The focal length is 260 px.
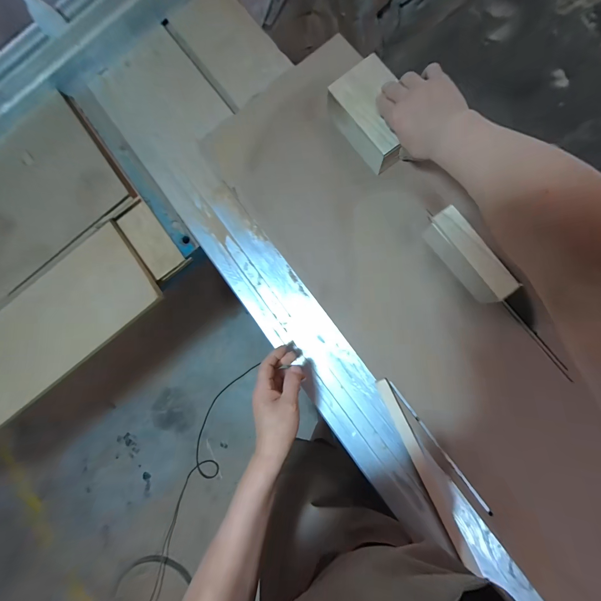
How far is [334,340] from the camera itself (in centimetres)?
48.4

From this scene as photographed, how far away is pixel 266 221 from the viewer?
504 millimetres

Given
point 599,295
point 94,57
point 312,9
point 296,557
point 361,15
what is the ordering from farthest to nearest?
1. point 312,9
2. point 361,15
3. point 94,57
4. point 296,557
5. point 599,295

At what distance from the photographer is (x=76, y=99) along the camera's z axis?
561 millimetres

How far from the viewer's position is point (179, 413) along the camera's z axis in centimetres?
141.9

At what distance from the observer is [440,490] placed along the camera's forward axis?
44.0 centimetres

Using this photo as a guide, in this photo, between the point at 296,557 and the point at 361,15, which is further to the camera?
the point at 361,15

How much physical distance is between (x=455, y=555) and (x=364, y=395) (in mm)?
285

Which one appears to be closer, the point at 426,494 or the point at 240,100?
the point at 426,494

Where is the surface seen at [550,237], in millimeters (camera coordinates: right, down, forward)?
(189, -47, 196)

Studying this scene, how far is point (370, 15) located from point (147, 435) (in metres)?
2.431

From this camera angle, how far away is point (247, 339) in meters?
1.420

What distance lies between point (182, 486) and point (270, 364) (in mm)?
1435

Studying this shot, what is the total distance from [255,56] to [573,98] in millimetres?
609

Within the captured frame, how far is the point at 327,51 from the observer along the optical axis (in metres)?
0.515

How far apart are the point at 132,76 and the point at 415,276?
73.1cm

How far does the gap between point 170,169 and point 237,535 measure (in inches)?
25.16

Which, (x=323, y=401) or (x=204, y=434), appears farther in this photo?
(x=204, y=434)

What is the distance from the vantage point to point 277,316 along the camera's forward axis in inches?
19.69

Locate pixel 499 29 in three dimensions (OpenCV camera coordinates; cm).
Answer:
(37.9, -51.6, 49.5)

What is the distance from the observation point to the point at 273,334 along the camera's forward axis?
1.621 feet

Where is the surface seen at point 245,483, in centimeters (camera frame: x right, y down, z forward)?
(-7.6, 25.0, 35.6)

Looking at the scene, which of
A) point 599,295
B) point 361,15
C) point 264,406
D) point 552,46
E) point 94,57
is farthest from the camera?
point 361,15
